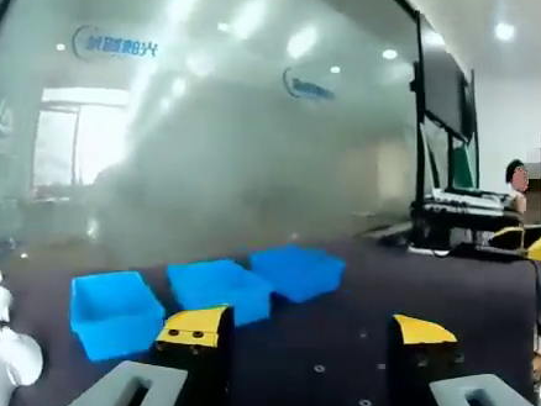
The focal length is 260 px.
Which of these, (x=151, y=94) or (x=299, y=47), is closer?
(x=151, y=94)

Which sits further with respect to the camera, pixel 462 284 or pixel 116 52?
pixel 116 52

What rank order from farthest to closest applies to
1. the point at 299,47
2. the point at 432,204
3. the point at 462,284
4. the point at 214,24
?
the point at 299,47
the point at 432,204
the point at 214,24
the point at 462,284

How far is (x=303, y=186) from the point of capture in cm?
86.1

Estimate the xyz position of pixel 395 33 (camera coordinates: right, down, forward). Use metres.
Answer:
(0.707, -1.027, 1.202)

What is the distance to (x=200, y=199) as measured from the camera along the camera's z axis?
2.149 feet

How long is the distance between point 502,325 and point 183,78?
2.657 ft

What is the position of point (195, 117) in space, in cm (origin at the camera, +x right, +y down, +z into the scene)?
(-19.4, -21.1, 62.2)

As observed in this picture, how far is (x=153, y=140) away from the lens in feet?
1.86

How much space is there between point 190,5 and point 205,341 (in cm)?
78.2

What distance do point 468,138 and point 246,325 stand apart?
1.28 meters

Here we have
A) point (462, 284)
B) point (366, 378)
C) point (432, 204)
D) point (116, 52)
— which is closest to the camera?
point (366, 378)

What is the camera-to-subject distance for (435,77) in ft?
2.11

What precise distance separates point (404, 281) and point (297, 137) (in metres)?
0.56

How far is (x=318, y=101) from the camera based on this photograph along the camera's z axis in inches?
34.16

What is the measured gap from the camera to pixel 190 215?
0.64 metres

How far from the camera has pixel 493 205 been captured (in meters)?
0.58

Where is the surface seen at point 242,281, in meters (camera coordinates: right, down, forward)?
(-0.048, 0.129, 0.418)

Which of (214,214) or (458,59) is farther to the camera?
(458,59)

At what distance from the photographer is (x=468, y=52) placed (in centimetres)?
183.6

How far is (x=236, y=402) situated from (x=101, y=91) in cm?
62.5

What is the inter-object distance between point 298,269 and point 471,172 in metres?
1.18

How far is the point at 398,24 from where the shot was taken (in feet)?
4.02
